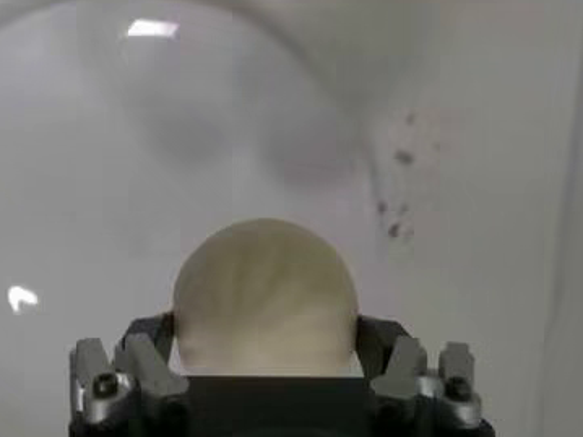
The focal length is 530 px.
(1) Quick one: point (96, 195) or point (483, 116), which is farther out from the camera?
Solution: point (483, 116)
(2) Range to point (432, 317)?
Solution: 0.433 meters
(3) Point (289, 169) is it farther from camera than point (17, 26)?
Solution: yep
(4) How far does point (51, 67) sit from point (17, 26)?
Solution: 0.030 meters
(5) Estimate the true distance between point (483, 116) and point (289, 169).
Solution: 0.167 meters
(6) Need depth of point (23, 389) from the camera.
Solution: 0.331 meters
